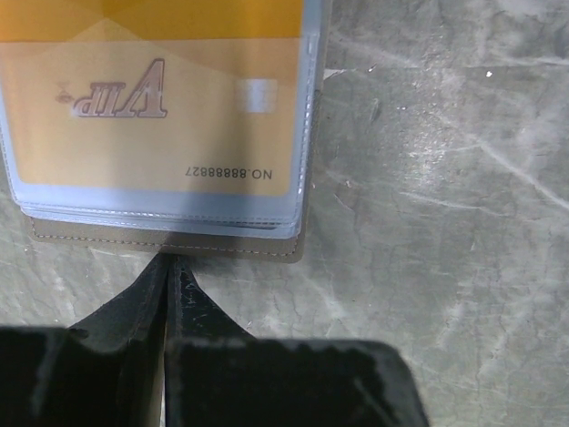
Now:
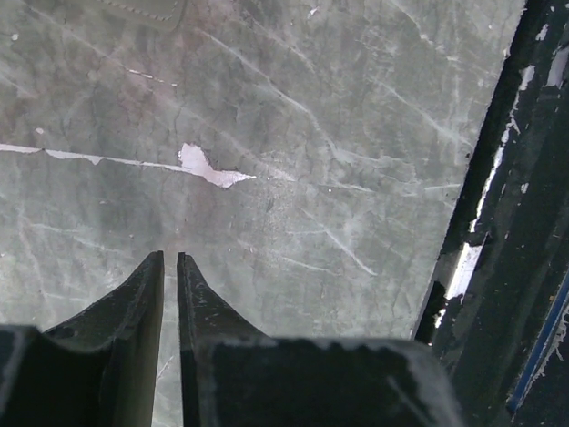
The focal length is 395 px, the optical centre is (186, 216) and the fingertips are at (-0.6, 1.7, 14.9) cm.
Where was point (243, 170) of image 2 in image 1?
[325, 63]
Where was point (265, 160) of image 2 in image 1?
[362, 39]
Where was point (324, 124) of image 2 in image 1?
out of view
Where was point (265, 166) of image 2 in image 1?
[363, 49]
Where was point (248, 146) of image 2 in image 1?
[331, 20]
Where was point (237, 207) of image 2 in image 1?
[321, 122]
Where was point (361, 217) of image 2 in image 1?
[557, 114]
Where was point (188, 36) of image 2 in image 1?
out of view
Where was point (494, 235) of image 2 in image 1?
out of view
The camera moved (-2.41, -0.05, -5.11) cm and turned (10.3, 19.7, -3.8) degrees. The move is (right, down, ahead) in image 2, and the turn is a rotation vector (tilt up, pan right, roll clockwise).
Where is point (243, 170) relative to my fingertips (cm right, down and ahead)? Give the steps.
Match in image 1: (325, 63)
Lens distortion: small
Without the rotation = (325, 63) rotated by (-10.3, -19.7, 3.8) degrees = (187, 151)
Parallax in x = 187 - 243 = -56 px
Pixels from centre = 187 - 186 = 1 px
Depth = (focal length × move right - pixels from centre × move ahead) / parallax = (395 × (-2.41) - 1 × (-5.11)) / (-56) = (-951.95 - (-5.11)) / (-56) = -946.84 / (-56) = 16.9 cm
Right of the camera = (x - centre x) × depth / focal length = (243 - 186) × 16.9 / 395 = 2.4 cm
Down from the camera = (y - centre y) × depth / focal length = (170 - 216) × 16.9 / 395 = -2.0 cm
Offset = (right, down, depth) - fingertips = (2.4, -2.0, 16.9) - (-0.6, 1.7, 14.9) = (3.0, -3.7, 2.0) cm
Between the fingers? no
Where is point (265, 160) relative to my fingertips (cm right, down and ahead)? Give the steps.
Match in image 1: (362, 39)
Lens distortion: small
Without the rotation = (362, 39) rotated by (-10.3, -19.7, 3.8) degrees = (218, 136)
Parallax in x = 218 - 265 = -47 px
Pixels from centre = 218 - 186 = 32 px
Depth = (focal length × move right - pixels from centre × move ahead) / parallax = (395 × (-2.41) - 32 × (-5.11)) / (-47) = (-951.95 - (-163.52)) / (-47) = -788.43 / (-47) = 16.8 cm
Right of the camera = (x - centre x) × depth / focal length = (265 - 186) × 16.8 / 395 = 3.4 cm
Down from the camera = (y - centre y) × depth / focal length = (160 - 216) × 16.8 / 395 = -2.4 cm
Offset = (right, down, depth) - fingertips = (3.4, -2.4, 16.8) - (-0.6, 1.7, 14.9) = (4.0, -4.1, 1.9) cm
Between the fingers? no
